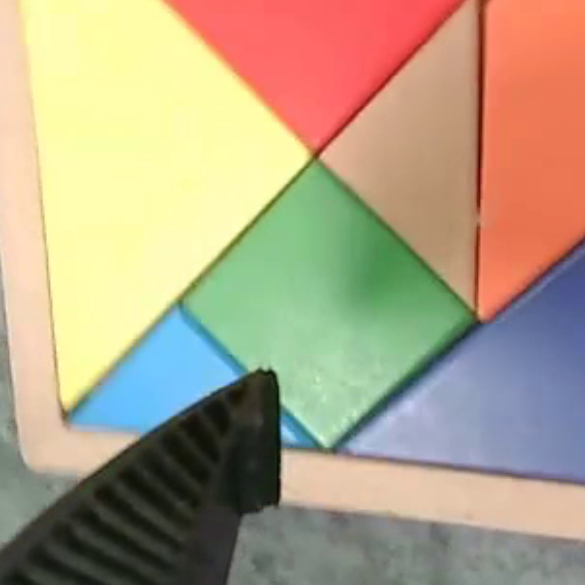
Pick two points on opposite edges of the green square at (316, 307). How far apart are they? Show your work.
True size: about 3.8 cm
Opposite edges: (244, 235), (396, 387)
Apparent size = sqrt((396 - 244)^2 + (387 - 235)^2) = 215 px
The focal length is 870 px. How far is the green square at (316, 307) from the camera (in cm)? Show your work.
Distance = focal length * true size / apparent size = 870 * 3.8 / 215 = 15.4 cm
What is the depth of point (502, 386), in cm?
14.6
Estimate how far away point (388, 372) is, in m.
0.151
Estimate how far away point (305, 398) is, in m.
0.157
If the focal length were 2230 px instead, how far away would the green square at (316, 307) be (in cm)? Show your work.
Distance = focal length * true size / apparent size = 2230 * 3.8 / 215 = 39.4 cm
